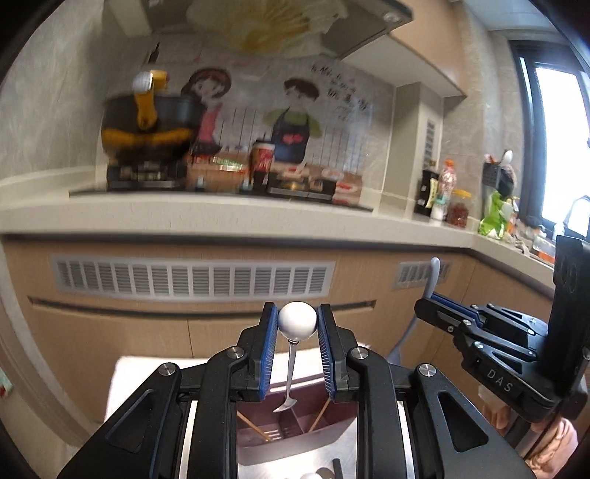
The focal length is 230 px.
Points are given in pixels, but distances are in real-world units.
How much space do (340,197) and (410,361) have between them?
0.802 meters

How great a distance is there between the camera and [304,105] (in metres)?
0.842

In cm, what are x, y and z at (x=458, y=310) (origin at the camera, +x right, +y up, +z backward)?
(13.3, -5.0, -14.5)

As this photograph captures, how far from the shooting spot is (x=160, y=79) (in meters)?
0.330

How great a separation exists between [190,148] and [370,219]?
0.504m

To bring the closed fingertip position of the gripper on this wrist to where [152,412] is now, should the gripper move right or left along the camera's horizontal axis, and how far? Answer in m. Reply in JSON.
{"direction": "left", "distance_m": 0.043}

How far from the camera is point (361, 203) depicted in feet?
3.595

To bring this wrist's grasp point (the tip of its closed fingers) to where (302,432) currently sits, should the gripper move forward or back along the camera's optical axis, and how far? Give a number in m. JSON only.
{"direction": "forward", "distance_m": 0.111}

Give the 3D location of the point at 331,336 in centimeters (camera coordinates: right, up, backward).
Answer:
(1.5, -3.6, -8.8)

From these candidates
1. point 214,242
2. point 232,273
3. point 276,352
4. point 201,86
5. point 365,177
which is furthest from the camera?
point 365,177

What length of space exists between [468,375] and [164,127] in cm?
122.5

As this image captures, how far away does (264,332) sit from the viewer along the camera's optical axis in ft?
0.311

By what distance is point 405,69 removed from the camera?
708 mm

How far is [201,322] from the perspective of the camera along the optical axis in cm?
40.6

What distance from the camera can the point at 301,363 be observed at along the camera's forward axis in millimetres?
464

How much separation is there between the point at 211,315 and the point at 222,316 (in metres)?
0.024

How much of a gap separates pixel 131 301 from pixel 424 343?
0.989 metres

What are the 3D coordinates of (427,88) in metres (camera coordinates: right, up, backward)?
(0.670, 0.817, -0.791)

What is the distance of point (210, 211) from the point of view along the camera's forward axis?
0.317 meters

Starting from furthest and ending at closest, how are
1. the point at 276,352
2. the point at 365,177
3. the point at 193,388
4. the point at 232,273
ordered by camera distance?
1. the point at 365,177
2. the point at 276,352
3. the point at 232,273
4. the point at 193,388

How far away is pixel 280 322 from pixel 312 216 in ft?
0.932

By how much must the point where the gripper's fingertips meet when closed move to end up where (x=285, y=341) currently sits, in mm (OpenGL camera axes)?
(-22, -174, -355)

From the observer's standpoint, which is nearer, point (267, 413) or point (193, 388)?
point (193, 388)

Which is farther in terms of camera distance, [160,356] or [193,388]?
[160,356]

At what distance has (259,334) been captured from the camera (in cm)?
9.3

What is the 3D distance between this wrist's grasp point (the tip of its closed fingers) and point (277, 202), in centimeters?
26.3

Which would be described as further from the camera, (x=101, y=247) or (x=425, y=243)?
(x=425, y=243)
